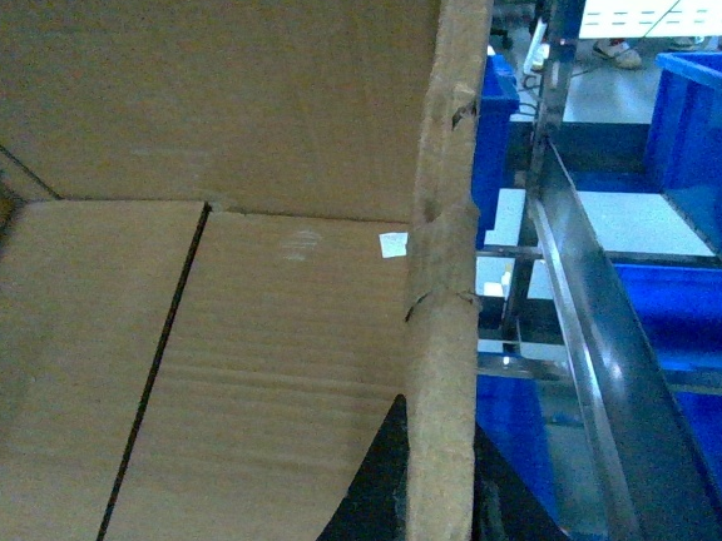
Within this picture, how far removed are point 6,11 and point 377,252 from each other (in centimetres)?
20.2

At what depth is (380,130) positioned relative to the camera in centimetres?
24.1

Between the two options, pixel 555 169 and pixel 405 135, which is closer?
pixel 405 135

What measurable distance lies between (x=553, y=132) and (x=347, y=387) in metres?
0.686

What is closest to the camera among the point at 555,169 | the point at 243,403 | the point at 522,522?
the point at 522,522

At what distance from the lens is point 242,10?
0.194 m

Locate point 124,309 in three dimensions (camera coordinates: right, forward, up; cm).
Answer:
(-13.7, 29.4, -2.3)

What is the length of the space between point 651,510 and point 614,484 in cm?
4.1

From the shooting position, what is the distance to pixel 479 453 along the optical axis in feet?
0.238

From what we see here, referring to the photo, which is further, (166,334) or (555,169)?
(555,169)

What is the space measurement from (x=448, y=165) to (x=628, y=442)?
13.54 inches

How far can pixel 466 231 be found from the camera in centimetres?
8.4

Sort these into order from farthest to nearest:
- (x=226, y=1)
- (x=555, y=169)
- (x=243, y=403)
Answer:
1. (x=555, y=169)
2. (x=243, y=403)
3. (x=226, y=1)

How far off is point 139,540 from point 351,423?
0.112 meters

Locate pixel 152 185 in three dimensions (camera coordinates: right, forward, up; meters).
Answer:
(-0.129, 0.315, 0.052)

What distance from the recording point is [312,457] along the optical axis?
0.245 meters

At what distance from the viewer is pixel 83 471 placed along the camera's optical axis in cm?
24.9

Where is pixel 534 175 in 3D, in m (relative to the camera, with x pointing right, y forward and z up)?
(0.287, 0.824, 0.157)

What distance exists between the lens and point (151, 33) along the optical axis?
0.686 ft

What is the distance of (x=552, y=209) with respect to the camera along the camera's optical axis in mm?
699

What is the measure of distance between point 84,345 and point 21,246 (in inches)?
3.64

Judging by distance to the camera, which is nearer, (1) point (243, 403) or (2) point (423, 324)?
(2) point (423, 324)

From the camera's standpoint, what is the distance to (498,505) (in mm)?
66
